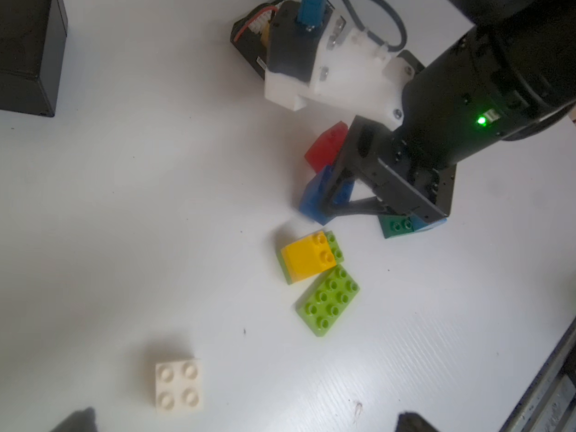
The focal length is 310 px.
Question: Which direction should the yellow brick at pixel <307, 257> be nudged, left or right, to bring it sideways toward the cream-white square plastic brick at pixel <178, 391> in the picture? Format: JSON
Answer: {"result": "left"}

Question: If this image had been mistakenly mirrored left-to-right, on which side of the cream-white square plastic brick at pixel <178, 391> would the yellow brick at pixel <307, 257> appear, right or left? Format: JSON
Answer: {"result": "left"}

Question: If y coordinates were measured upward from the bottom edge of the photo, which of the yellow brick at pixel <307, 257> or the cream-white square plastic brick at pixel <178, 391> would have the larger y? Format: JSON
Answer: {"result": "the yellow brick"}

